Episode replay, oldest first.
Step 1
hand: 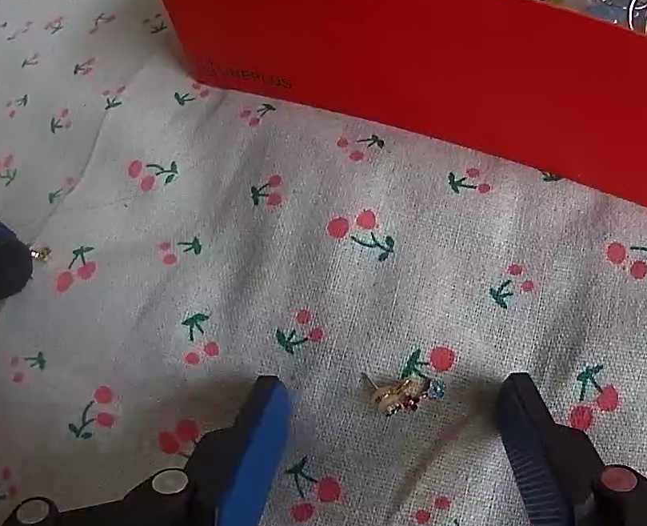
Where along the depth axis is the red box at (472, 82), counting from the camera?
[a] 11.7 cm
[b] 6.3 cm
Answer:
[a]
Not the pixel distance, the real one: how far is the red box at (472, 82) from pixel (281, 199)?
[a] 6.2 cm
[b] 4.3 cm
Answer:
[a]
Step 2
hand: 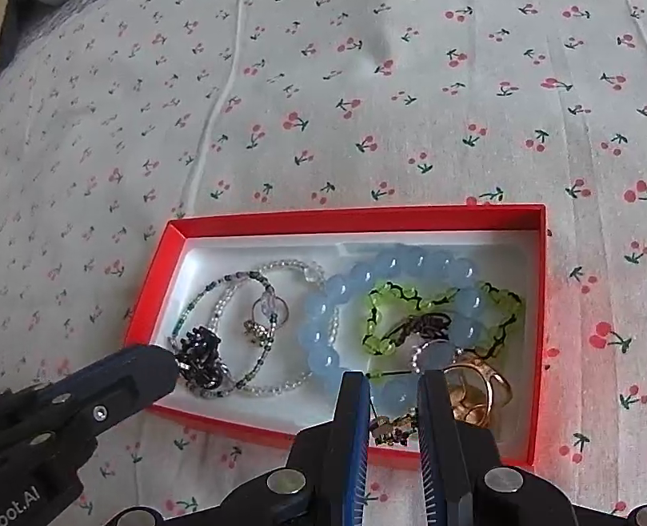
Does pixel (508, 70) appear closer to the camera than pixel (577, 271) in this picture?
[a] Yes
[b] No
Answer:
[b]
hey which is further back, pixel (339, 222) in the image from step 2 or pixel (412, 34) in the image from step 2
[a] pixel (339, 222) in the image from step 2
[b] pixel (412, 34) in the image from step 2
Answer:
[b]
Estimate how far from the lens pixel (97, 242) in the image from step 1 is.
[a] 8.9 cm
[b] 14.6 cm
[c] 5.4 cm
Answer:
[b]
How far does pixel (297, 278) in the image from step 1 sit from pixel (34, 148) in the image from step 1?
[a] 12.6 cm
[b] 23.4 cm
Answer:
[a]
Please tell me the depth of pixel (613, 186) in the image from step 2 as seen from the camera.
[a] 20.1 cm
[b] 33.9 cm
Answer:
[a]
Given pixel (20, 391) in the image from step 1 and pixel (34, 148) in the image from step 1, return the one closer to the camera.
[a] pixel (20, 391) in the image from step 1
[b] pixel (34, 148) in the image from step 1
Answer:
[a]
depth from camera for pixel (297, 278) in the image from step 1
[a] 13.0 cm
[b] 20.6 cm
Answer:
[a]
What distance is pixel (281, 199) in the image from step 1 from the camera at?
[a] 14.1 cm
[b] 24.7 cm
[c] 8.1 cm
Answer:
[a]
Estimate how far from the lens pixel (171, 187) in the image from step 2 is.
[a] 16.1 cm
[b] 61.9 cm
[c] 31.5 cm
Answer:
[c]
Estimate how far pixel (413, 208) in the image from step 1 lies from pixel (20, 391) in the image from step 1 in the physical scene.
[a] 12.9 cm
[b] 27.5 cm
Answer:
[a]
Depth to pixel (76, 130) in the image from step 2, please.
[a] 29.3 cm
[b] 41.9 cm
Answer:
[b]
